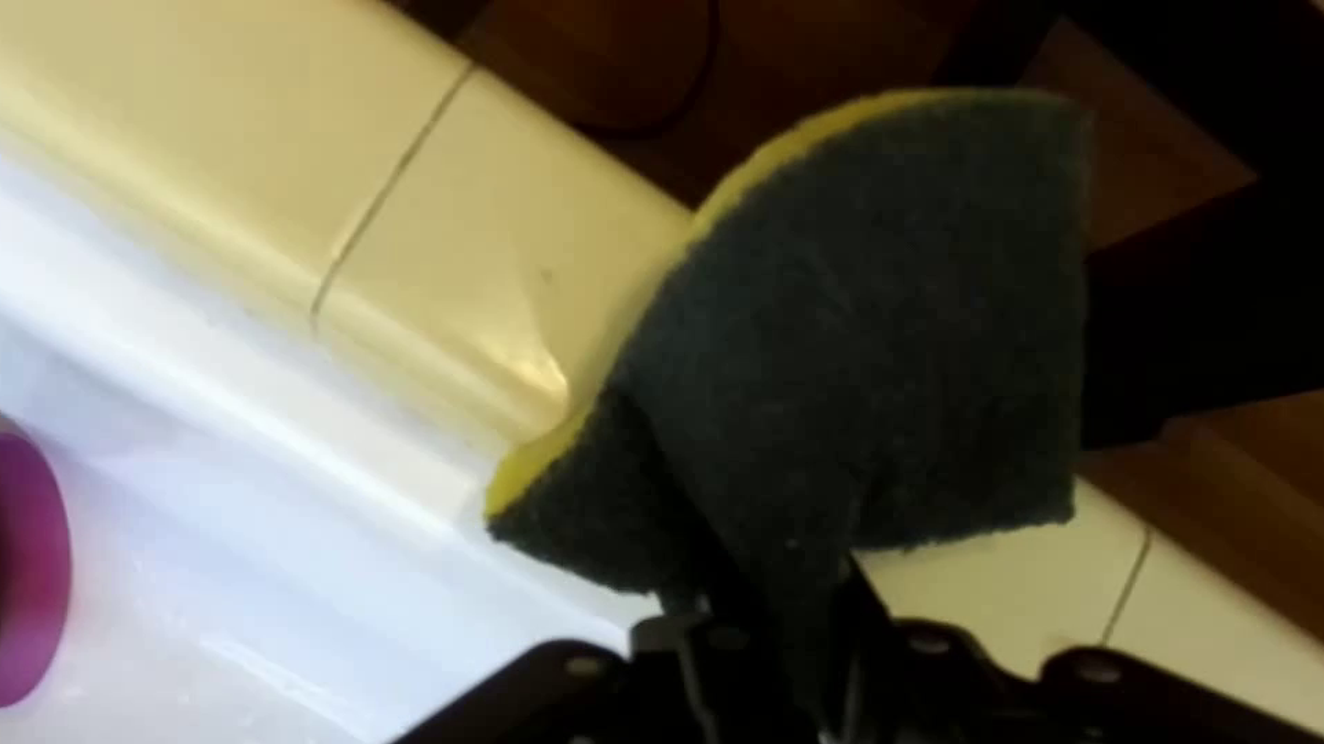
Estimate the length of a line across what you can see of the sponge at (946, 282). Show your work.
Real size ~ 6.8 cm
Edge pixels: (733, 558), (1077, 114)
Size in pixels = sqrt((1077 - 733)**2 + (558 - 114)**2) = 562 px
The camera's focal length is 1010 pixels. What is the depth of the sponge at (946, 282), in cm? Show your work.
Distance from the camera = focal length * real size / size in pixels = 1010 * 6.8 / 562 = 12.2 cm
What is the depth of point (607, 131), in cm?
110.6
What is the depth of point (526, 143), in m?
0.174
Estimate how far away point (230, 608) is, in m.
0.334
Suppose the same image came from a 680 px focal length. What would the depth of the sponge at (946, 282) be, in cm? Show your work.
Distance from the camera = focal length * real size / size in pixels = 680 * 6.8 / 562 = 8.2 cm
